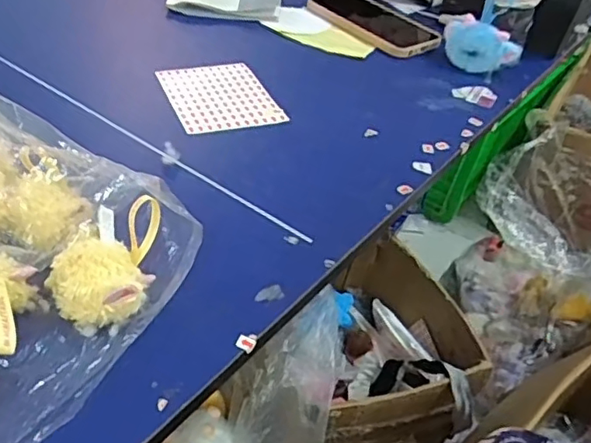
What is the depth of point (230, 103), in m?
0.58
